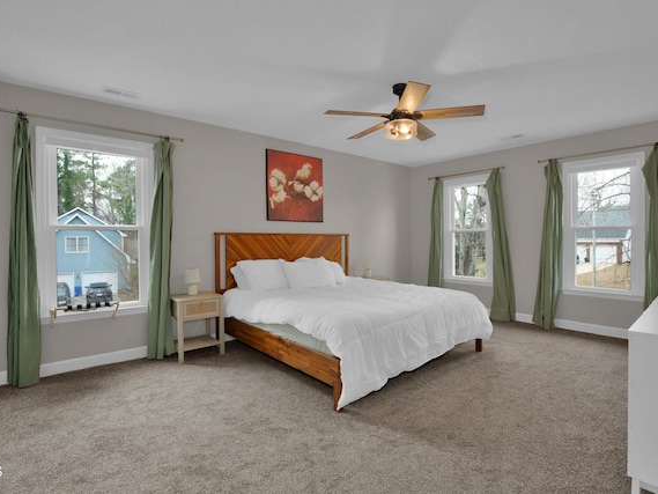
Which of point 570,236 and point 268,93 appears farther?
point 570,236

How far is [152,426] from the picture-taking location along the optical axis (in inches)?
93.7

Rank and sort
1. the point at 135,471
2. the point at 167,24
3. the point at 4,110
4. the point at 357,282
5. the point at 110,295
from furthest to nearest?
the point at 357,282, the point at 110,295, the point at 4,110, the point at 167,24, the point at 135,471

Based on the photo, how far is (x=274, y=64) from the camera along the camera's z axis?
9.15ft

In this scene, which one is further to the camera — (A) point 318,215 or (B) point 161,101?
(A) point 318,215

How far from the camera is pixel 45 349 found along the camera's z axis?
3275 millimetres

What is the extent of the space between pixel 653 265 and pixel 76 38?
575 centimetres

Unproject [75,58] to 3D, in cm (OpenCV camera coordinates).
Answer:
(-188, -140, 270)

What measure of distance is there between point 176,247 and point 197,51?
6.85ft

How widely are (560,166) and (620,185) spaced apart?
2.33 feet

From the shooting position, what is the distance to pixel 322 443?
216 centimetres

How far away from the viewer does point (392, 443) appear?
2155 mm

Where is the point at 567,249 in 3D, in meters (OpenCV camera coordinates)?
(3.22, 0.03, 4.82)

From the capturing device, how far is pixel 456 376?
10.4 feet

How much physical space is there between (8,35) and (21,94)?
3.13ft

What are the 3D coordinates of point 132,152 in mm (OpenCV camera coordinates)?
(-2022, -977, 3738)

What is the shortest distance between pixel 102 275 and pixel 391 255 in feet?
14.2

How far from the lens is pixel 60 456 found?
2.06 m

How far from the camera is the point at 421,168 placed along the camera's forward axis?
256 inches

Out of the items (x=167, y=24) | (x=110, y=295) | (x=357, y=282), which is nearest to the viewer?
(x=167, y=24)

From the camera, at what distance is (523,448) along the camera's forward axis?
6.84 ft

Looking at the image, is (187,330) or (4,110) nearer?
(4,110)

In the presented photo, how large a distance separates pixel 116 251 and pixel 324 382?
2549 millimetres
